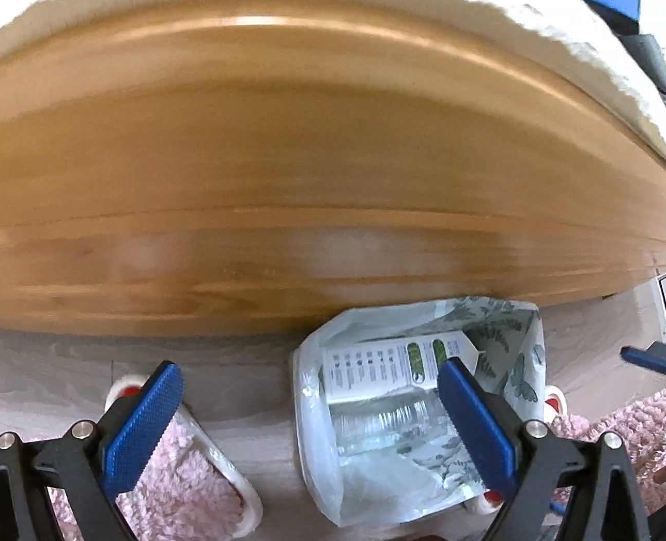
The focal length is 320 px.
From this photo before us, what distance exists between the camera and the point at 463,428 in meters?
0.09

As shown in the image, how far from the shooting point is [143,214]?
5.40 inches

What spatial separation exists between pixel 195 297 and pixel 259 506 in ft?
1.16

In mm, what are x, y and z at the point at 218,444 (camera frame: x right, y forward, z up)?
(-173, 416, -269)

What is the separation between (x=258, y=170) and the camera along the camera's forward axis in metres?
0.12

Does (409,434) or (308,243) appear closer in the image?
(308,243)

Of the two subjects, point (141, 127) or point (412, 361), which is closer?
point (141, 127)

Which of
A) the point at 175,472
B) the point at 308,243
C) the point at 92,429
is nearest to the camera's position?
the point at 92,429

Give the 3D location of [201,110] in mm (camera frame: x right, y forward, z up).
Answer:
(-43, 90, 54)

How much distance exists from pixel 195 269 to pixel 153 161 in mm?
107

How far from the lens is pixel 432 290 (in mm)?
307

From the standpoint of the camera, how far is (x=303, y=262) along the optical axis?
0.21m

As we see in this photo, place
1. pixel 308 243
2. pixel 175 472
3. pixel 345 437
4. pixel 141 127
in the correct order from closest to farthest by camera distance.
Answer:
pixel 141 127 → pixel 308 243 → pixel 175 472 → pixel 345 437

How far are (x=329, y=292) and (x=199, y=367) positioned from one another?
0.30m

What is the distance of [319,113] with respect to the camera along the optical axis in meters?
0.10

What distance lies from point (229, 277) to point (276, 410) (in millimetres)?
315

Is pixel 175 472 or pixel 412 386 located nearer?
pixel 175 472

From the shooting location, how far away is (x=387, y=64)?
84 millimetres

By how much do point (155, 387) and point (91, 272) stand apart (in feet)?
0.51

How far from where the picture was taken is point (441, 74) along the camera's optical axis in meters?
0.09

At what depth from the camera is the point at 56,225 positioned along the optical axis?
0.12 meters

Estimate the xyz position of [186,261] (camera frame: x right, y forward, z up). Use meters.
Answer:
(-0.095, 0.191, 0.006)

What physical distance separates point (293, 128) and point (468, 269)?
0.21 metres
